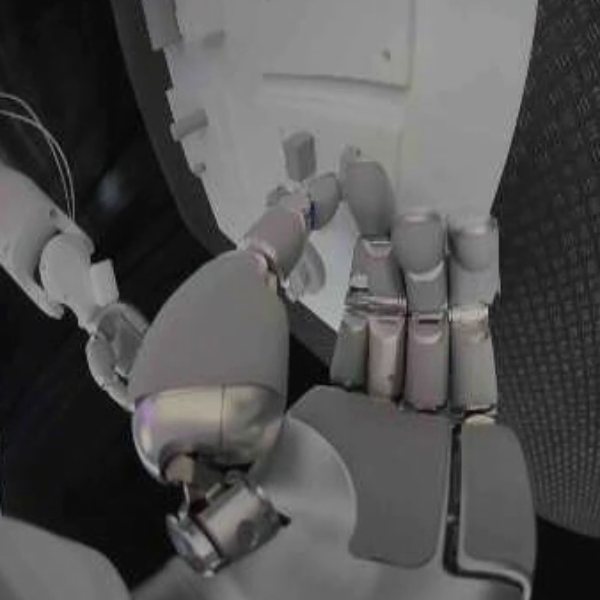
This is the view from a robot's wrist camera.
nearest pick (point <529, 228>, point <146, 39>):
point <529, 228>
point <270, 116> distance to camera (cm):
14.8
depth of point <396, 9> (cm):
6.0
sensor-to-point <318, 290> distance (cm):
24.1
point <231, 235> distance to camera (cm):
38.4
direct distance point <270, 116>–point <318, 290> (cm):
13.9
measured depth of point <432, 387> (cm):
8.0
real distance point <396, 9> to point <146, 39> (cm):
40.0
